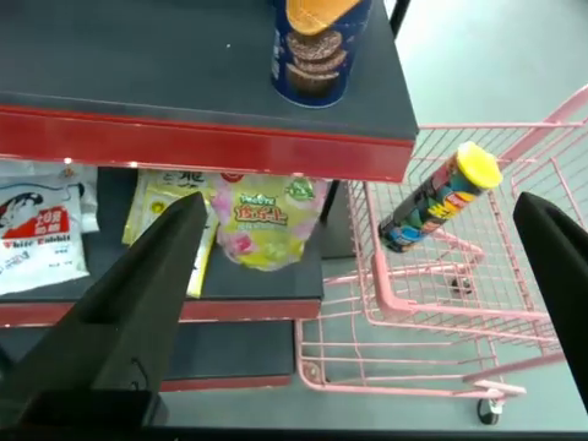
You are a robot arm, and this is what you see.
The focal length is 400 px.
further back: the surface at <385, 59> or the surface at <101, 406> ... The surface at <385, 59>
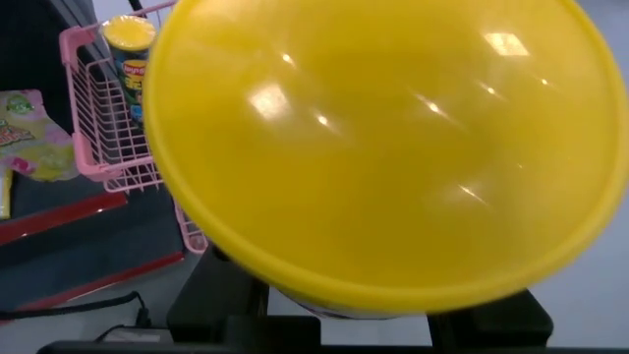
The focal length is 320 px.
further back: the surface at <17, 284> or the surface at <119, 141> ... The surface at <17, 284>
